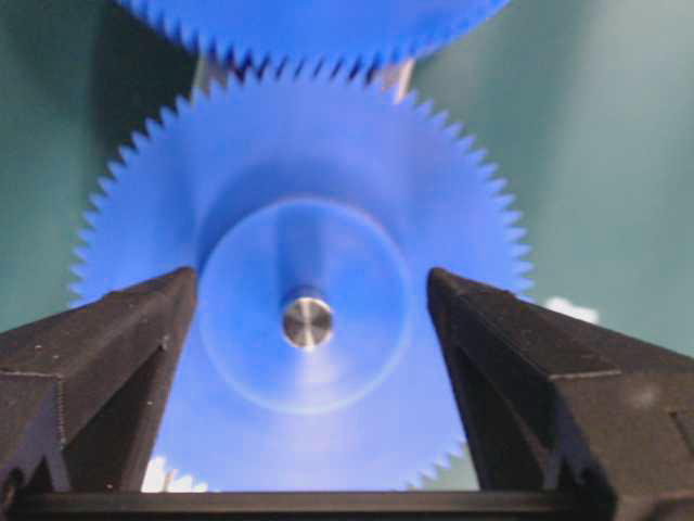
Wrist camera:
Can you tell how far the shaft is from the camera (mm)? Digits only.

161

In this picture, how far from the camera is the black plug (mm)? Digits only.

not in frame

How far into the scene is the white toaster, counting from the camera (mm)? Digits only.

no white toaster in view

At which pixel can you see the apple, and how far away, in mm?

can't see any apple

